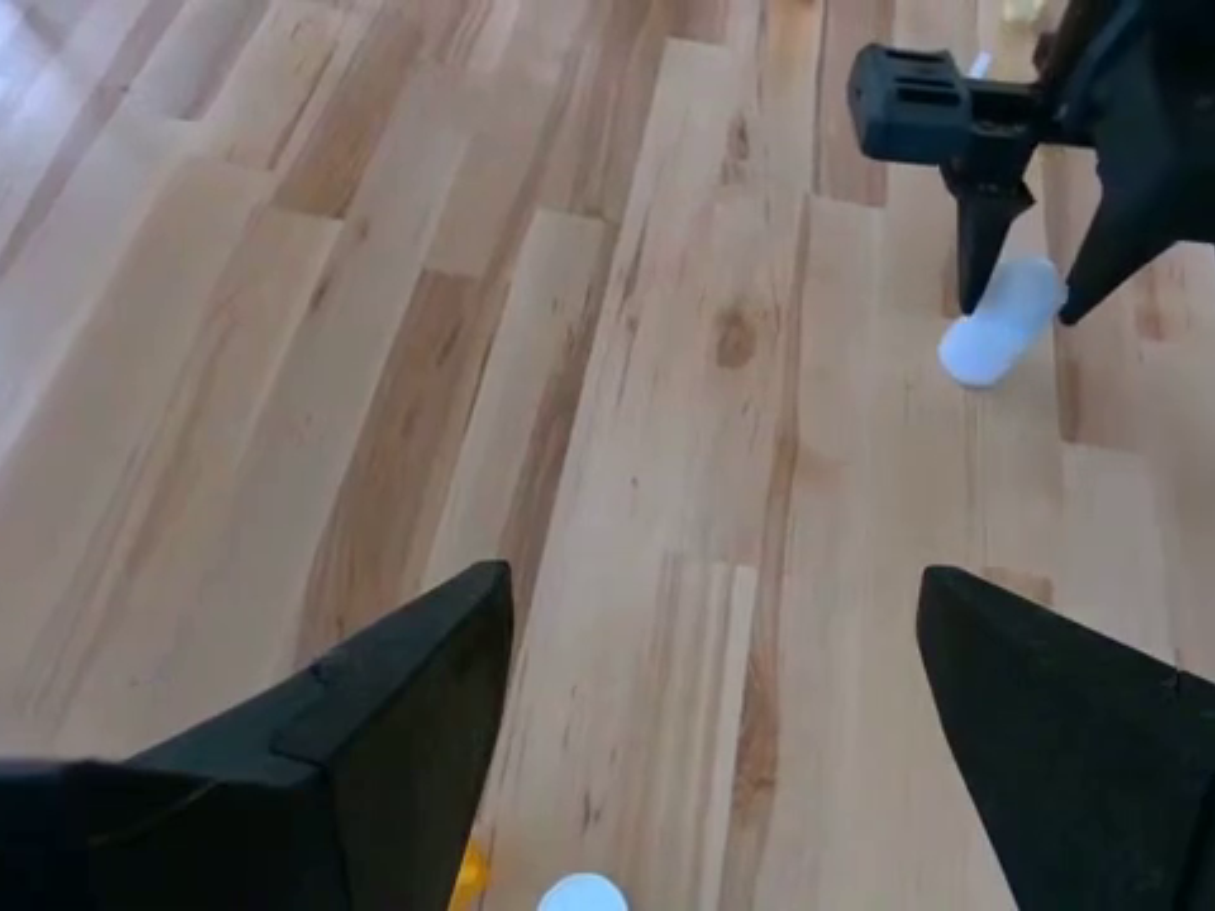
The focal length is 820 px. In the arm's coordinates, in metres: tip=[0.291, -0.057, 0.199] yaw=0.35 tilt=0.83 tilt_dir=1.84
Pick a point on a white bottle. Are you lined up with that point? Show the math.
White bottle: at (988, 340)
Where the gripper would land if lowered straight down: (636, 784)
Error right in the image ≈ 0.151 m
Error up in the image ≈ 0.181 m
Image right, in the arm's axes = (cos(yaw), sin(yaw)) = (cos(0.35), sin(0.35)) = (0.939, 0.343)
Image up, in the arm's axes = (-sin(yaw), cos(yaw)) = (-0.343, 0.939)
Move = error right × image right + error up × image up = 0.151 × (0.939, 0.343) + 0.181 × (-0.343, 0.939) = (0.080, 0.222) m
New position = tip + move = (0.291, -0.057) + (0.080, 0.222) = (0.371, 0.165) m
Length of the move = √(0.080² + 0.222²) = 0.236 m
Lined up (within 0.02 m)? 0.236 ≥ 0.02, so no
